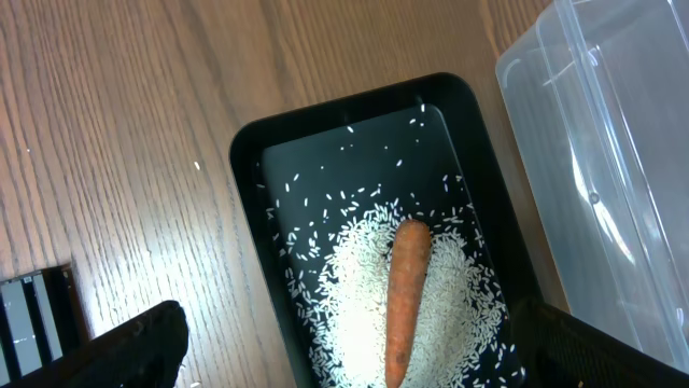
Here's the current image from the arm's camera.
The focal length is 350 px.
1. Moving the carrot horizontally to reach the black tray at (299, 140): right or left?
left
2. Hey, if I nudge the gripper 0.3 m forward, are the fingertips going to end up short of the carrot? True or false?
False
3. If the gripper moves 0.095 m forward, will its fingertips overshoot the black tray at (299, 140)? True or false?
False
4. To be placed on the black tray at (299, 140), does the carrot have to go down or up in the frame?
up
